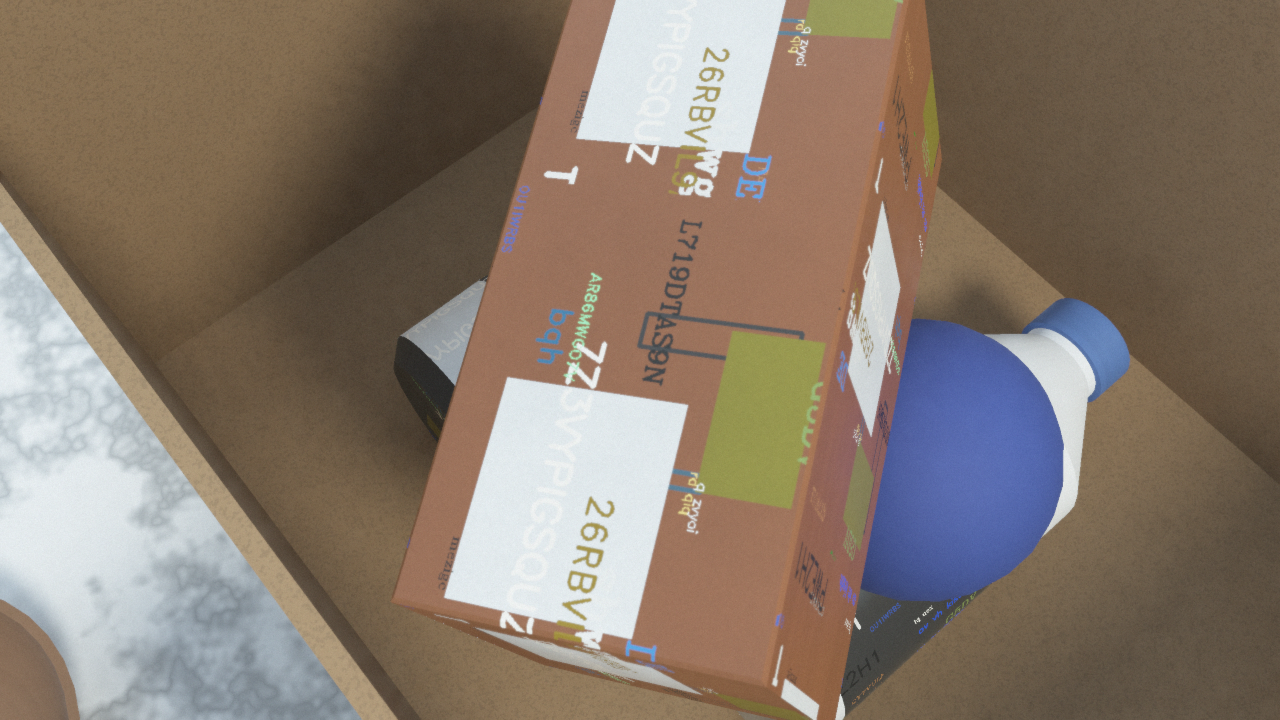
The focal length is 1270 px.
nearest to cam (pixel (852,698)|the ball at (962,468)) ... the ball at (962,468)
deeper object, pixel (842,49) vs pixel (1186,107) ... pixel (1186,107)
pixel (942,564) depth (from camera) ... 0.28 m
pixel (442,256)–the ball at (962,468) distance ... 0.23 m
